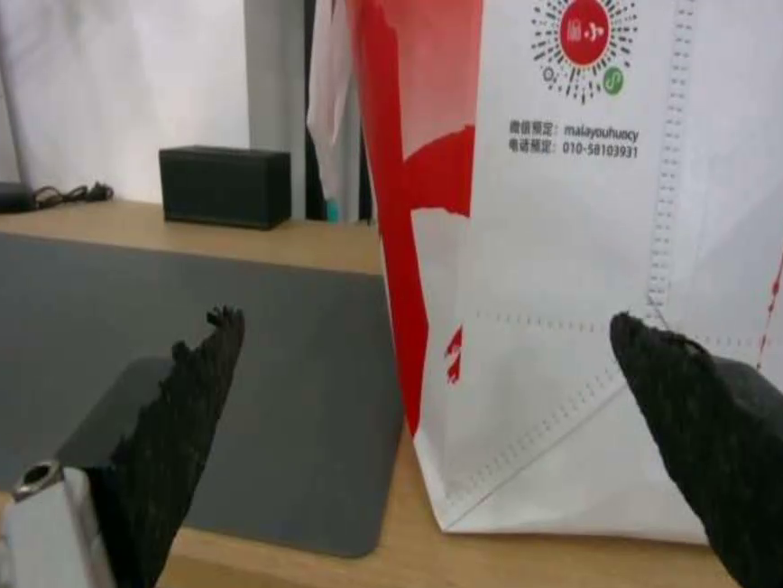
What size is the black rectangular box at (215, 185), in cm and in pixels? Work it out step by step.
Actual span ~ 22.5 cm
Endpoints: (162, 181), (290, 192)
Span in the image = sqrt((290 - 162)**2 + (192 - 181)**2) = 128 px
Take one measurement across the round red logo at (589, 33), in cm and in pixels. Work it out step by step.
Actual span ~ 2.1 cm
Endpoints: (560, 33), (610, 33)
Span in the image = 610 - 560 = 50 px
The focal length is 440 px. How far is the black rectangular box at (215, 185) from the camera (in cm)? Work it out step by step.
Depth = focal length * actual span / span in the image = 440 * 22.5 / 128 = 77.3 cm
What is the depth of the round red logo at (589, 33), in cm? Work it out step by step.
Depth = focal length * actual span / span in the image = 440 * 2.1 / 50 = 18.5 cm
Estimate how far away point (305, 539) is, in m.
0.24
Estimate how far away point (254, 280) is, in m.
0.57
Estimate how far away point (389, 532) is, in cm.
25.3
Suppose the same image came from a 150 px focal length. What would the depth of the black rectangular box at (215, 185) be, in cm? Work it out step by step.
Depth = focal length * actual span / span in the image = 150 * 22.5 / 128 = 26.4 cm
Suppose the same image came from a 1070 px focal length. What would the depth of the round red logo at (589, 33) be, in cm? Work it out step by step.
Depth = focal length * actual span / span in the image = 1070 * 2.1 / 50 = 44.9 cm
